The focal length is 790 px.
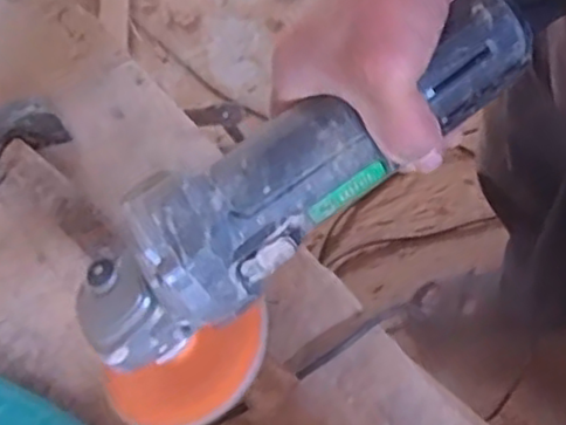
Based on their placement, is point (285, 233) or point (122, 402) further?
point (122, 402)

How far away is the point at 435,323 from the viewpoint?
3.908ft

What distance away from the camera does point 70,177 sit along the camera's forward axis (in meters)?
0.647

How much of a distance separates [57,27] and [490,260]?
781mm

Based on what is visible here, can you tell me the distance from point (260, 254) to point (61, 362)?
0.881 feet

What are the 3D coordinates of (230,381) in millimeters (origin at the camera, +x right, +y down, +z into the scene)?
(-27, 89, 424)

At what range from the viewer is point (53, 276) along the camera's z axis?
621 millimetres

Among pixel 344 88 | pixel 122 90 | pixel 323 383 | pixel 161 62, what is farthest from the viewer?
pixel 161 62

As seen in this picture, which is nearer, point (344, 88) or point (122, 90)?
point (344, 88)

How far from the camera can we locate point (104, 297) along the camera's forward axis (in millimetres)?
399

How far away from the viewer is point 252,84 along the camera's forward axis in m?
1.514

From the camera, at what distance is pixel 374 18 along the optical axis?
345 mm

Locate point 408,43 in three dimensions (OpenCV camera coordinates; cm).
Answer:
(5.5, -7.4, 34.3)

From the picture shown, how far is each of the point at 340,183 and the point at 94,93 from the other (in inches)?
14.38

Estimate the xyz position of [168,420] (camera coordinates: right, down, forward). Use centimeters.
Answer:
(-5.8, 10.7, 41.9)

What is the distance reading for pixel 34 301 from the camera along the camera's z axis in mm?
615

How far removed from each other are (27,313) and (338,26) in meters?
0.370

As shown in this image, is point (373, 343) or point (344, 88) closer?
point (344, 88)

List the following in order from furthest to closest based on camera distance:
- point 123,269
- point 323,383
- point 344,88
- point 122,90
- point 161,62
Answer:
point 161,62 > point 122,90 > point 323,383 > point 123,269 > point 344,88

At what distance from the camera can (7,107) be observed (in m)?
0.650

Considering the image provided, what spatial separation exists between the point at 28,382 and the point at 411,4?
0.397m

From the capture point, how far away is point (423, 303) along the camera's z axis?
1.210 meters

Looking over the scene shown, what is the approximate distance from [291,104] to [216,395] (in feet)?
0.511
